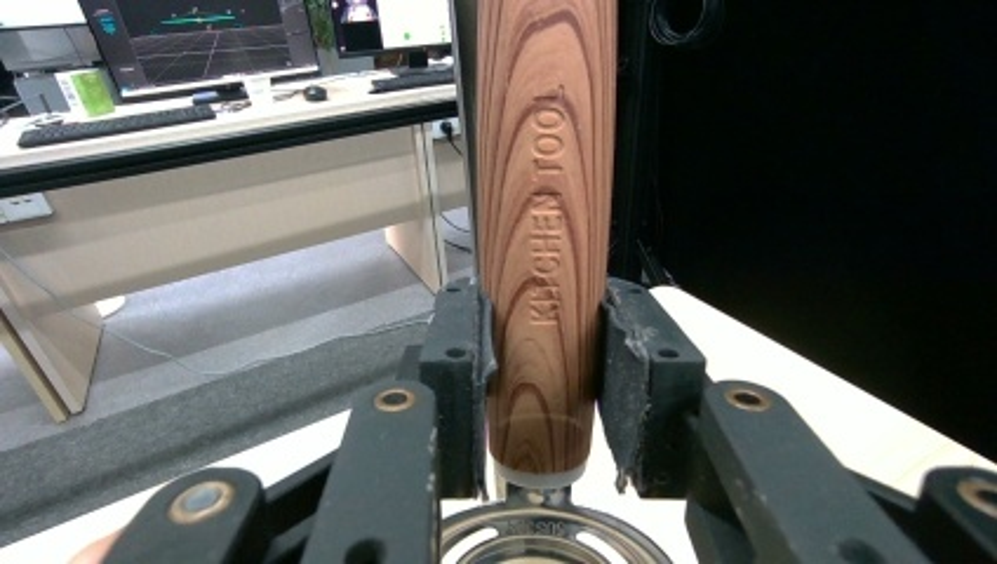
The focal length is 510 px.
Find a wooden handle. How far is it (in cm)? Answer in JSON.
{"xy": [544, 38], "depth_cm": 8.3}
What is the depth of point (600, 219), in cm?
9.2
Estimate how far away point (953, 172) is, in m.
0.748
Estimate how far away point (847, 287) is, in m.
0.928
